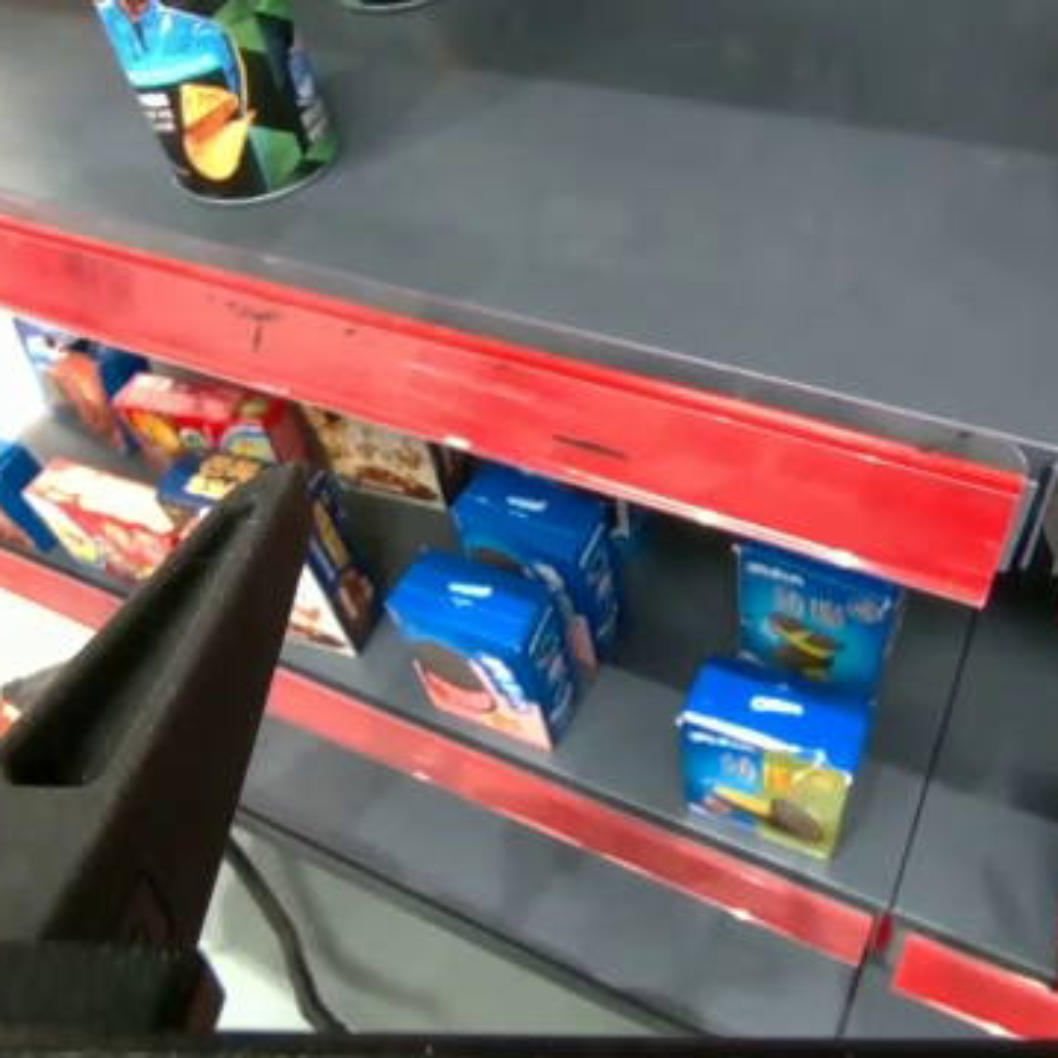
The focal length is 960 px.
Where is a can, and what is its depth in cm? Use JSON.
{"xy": [216, 60], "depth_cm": 33.0}
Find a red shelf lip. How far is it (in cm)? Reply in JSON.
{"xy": [762, 897], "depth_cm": 61.9}
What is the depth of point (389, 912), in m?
1.07
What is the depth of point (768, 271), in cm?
31.1
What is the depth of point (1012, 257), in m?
0.30
